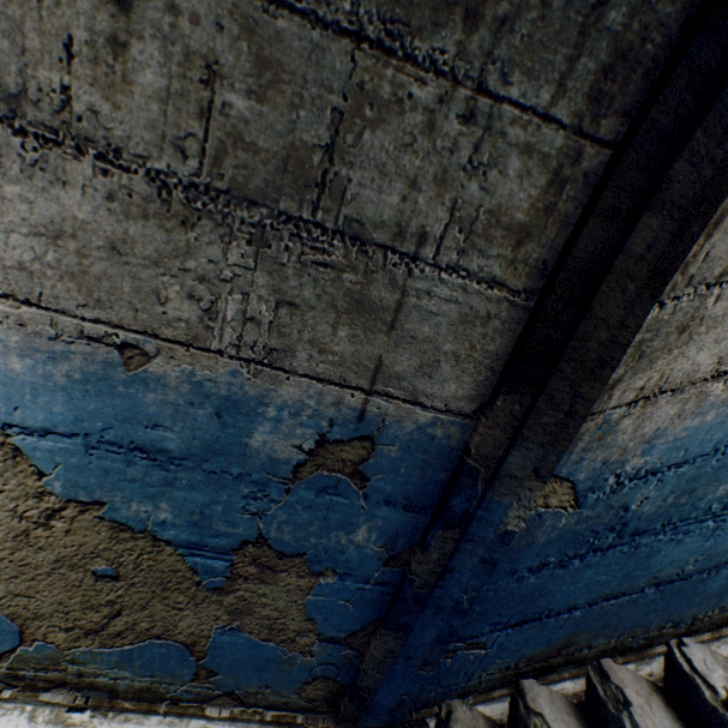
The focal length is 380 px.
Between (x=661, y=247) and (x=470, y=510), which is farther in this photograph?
(x=470, y=510)

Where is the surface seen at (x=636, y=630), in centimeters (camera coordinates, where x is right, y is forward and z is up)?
(103, 146, -101)

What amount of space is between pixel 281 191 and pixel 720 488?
155cm

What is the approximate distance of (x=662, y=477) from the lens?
1.18 metres

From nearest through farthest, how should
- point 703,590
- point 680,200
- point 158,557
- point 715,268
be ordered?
point 680,200, point 715,268, point 158,557, point 703,590

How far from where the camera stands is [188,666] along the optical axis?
4.37ft

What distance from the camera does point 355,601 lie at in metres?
1.28

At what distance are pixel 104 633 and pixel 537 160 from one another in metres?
1.83

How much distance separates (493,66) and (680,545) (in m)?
1.54

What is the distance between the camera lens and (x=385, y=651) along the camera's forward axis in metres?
1.33

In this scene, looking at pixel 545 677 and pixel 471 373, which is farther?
pixel 545 677

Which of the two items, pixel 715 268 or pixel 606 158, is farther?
pixel 715 268

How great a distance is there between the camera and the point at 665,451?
114cm

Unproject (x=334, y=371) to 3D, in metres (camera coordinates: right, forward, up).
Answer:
(-0.08, 0.95, -0.02)

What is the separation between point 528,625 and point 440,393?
104 cm

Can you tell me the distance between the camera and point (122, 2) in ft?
2.13

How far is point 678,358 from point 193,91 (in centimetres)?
128

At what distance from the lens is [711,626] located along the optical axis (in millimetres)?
1493

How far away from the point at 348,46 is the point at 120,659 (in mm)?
1869

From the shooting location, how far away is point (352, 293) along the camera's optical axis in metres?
0.88

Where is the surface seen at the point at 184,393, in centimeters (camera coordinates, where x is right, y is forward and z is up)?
(-45, 94, -7)

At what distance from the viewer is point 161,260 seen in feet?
2.69

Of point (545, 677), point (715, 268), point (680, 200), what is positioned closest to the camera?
point (680, 200)
